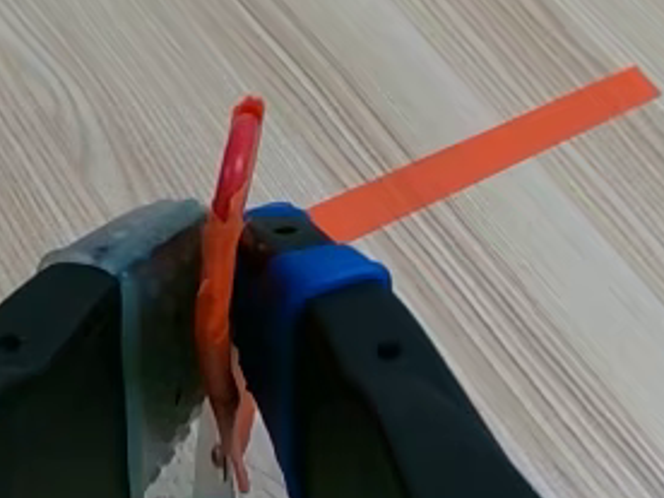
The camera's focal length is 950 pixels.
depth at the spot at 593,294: 37.3cm.
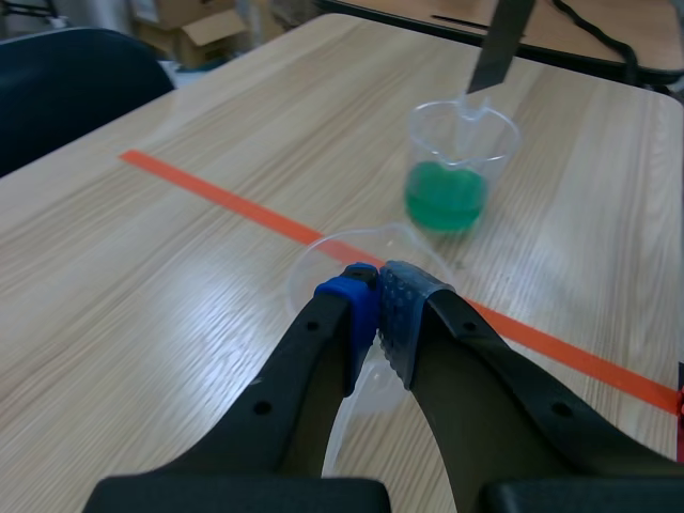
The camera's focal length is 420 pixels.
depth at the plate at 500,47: 31.5cm.
